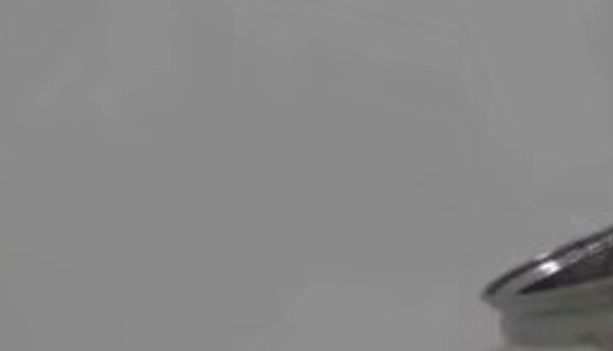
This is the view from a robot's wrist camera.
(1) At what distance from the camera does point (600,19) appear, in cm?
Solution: 70.1
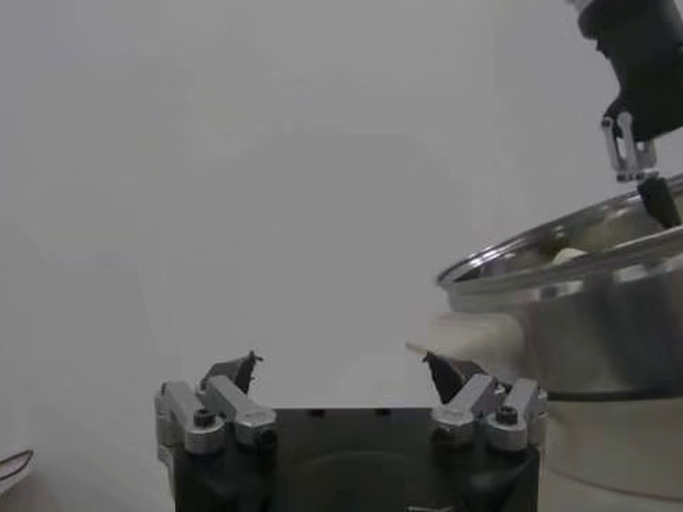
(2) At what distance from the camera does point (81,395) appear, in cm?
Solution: 64.0
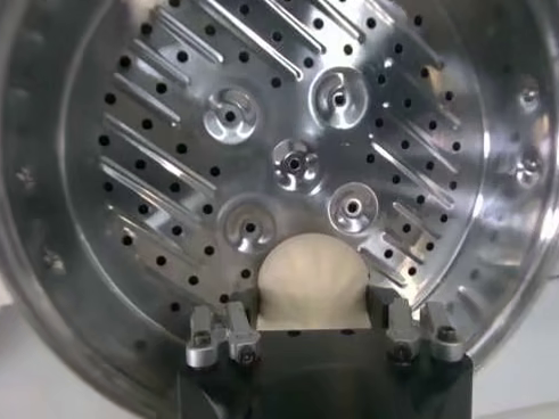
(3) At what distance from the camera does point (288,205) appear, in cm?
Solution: 25.5
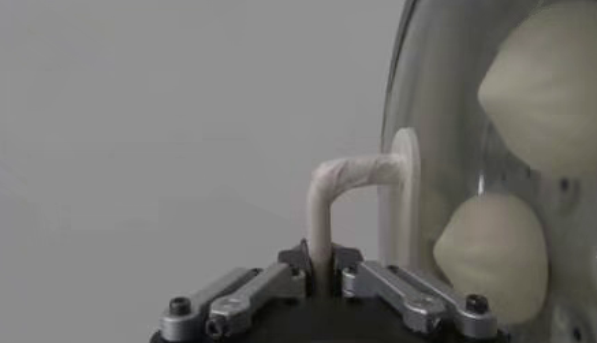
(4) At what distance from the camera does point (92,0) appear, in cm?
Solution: 50.9
